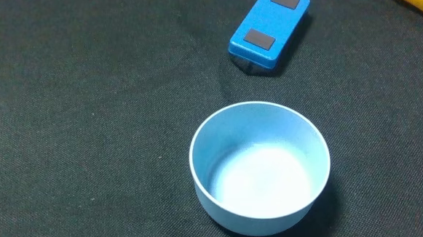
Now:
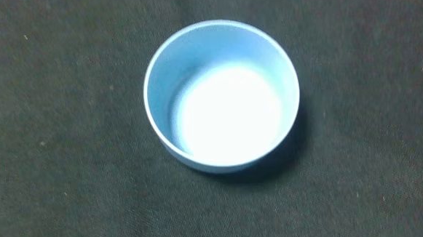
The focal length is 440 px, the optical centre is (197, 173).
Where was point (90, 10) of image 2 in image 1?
[149, 97]
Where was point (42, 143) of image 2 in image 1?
[92, 199]
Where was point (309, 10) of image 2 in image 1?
[339, 108]
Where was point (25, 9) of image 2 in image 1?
[95, 94]
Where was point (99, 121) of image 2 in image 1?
[145, 184]
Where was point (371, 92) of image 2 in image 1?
[400, 179]
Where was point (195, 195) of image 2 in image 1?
out of view
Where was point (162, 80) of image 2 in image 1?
[205, 150]
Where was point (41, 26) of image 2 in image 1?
[106, 107]
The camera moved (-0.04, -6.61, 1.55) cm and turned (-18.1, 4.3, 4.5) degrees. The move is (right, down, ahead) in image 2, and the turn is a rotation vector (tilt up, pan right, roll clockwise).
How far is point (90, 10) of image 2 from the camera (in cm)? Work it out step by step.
Same point in image 1: (149, 97)
Lens distortion: small
With the camera's turn undone = (149, 97) rotated by (18.1, -4.3, -4.5) degrees = (95, -56)
Shift in y = -56 - 10 = -66 px
Pixels from centre = -56 - 173 = -229 px
Depth = (focal length · move down - pixels from centre · move ahead) / shift = (440 · (-6.61) - (-229) · 1.55) / (-66) = (-2908.4 - (-354.95)) / (-66) = -2553.45 / (-66) = 38.7 cm
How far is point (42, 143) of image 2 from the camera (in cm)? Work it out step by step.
Same point in image 1: (92, 199)
Lens distortion: small
With the camera's turn undone = (92, 199) rotated by (18.1, -4.3, -4.5) degrees = (49, 67)
Shift in y = 67 - 143 = -76 px
Pixels from centre = 67 - 173 = -106 px
Depth = (focal length · move down - pixels from centre · move ahead) / shift = (440 · (-6.61) - (-106) · 1.55) / (-76) = (-2908.4 - (-164.3)) / (-76) = -2744.1 / (-76) = 36.1 cm
